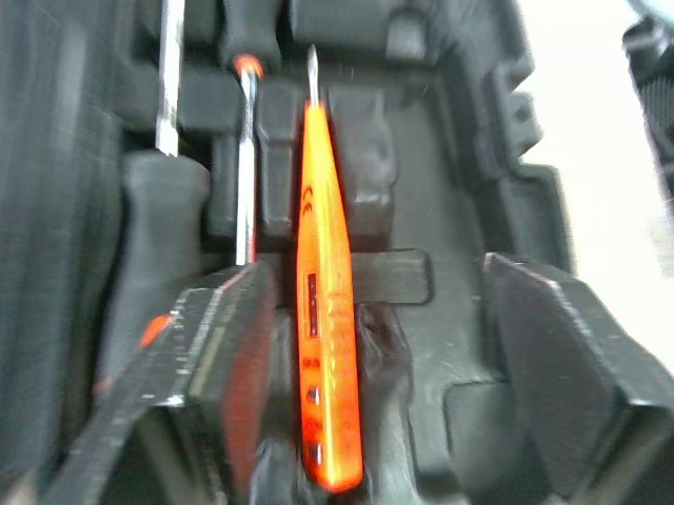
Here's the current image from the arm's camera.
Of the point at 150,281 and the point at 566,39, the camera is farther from the point at 566,39.
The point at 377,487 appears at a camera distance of 10.3 cm.
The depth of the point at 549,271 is 8.3 cm.
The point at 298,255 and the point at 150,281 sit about 4.1 cm from each other.
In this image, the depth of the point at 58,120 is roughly 10.7 cm.
